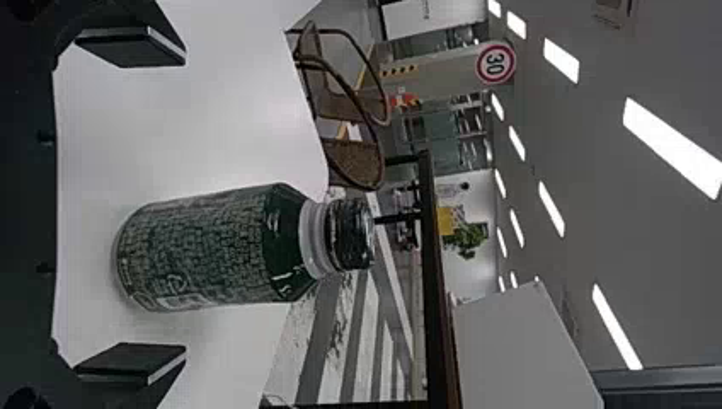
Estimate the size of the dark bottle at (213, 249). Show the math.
True span ≈ 13.4 cm
Endpoints: (116, 259), (373, 233)
Span in the image = √((373 − 116)² + (259 − 233)²) = 258 px
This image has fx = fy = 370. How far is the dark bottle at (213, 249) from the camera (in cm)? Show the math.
Distance from the camera = focal length × true span / span in the image = 370 × 13.4 / 258 = 19.2 cm
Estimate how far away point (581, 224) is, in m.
4.63
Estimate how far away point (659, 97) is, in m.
2.79
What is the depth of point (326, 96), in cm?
201.1
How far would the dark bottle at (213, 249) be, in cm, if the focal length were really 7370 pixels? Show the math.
Distance from the camera = focal length × true span / span in the image = 7370 × 13.4 / 258 = 382.8 cm
